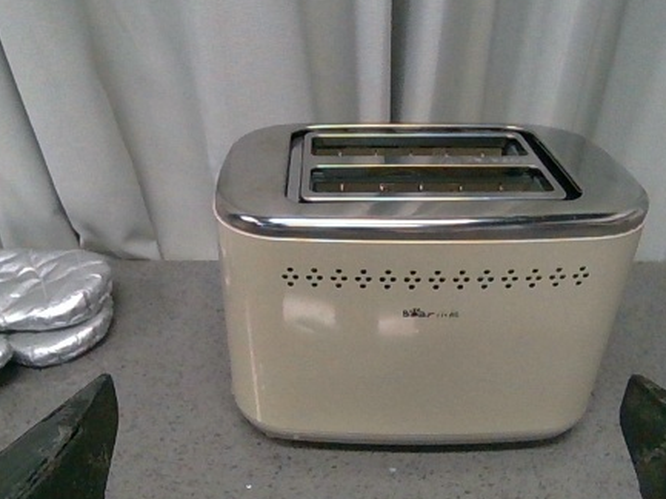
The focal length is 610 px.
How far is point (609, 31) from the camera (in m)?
0.539
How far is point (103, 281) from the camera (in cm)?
52.7
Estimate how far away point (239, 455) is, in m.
0.419
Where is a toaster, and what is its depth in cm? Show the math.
Location: (423, 276)
Endpoints: (223, 284), (623, 284)
Size in the image = 623 − 223 = 400 px
True size ≈ 23.0 cm
Distance from the camera = focal length × true size ÷ size in the image = 610 × 23.0 ÷ 400 = 35.1 cm
